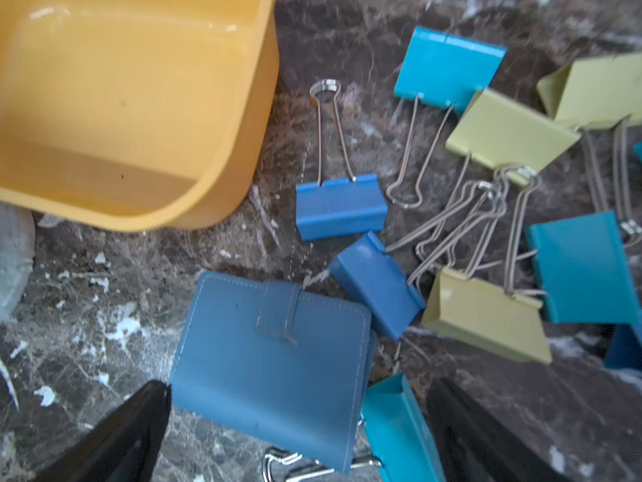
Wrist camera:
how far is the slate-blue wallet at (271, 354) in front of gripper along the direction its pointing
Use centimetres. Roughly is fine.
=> Close to 4 centimetres.
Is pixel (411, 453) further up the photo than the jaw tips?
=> No.
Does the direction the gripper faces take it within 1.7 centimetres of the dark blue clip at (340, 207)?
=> no
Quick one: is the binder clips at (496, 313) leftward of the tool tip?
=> no
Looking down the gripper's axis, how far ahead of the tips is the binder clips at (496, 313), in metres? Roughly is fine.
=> The binder clips at (496, 313): 0.05 metres.
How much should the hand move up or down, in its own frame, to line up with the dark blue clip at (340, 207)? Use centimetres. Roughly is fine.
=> Shift 4 centimetres up.
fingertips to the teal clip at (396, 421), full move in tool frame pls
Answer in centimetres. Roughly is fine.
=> You'd move 5 centimetres to the right, 5 centimetres down and 2 centimetres forward.
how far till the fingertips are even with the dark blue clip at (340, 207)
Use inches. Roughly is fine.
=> Looks like 3 inches.
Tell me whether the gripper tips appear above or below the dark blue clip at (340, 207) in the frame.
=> The gripper tips appear below the dark blue clip at (340, 207) in the frame.
